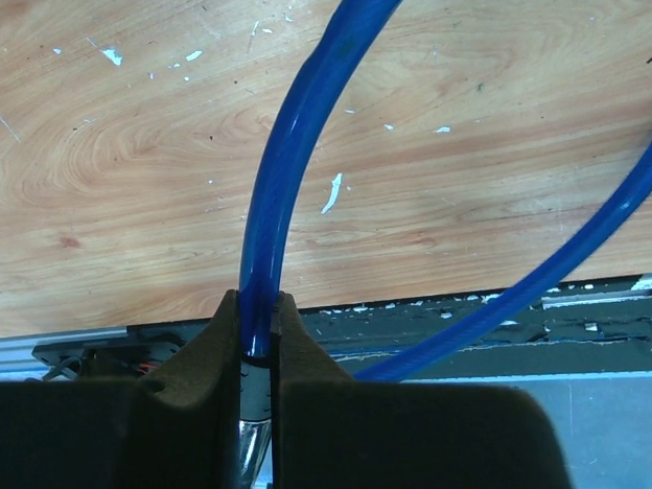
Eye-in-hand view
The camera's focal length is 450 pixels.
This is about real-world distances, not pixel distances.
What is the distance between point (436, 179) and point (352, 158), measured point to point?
1.9 inches.
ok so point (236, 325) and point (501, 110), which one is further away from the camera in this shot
Point (501, 110).
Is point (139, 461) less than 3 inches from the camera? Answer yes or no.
Yes.
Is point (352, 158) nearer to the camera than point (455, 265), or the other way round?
Point (352, 158).
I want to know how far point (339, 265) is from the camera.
12.4 inches.
